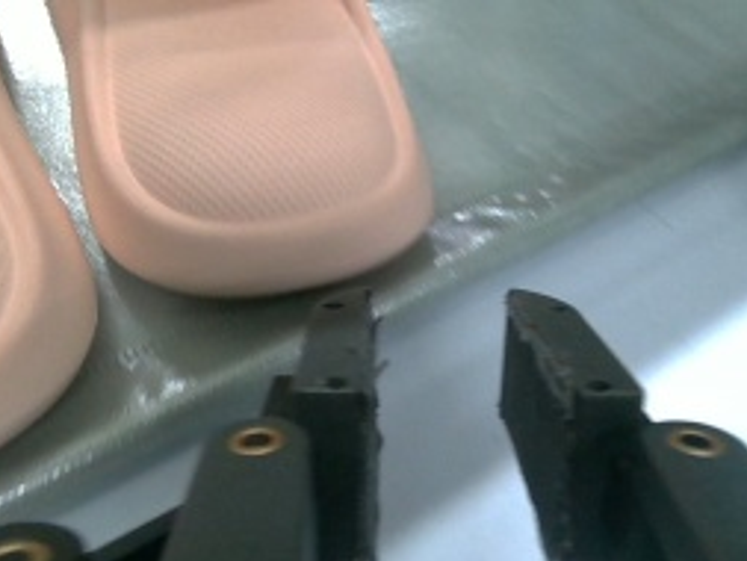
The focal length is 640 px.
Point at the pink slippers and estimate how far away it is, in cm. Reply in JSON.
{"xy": [246, 146], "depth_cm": 15.2}
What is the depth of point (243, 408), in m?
0.147
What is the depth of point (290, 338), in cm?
15.2
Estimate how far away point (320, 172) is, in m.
0.151
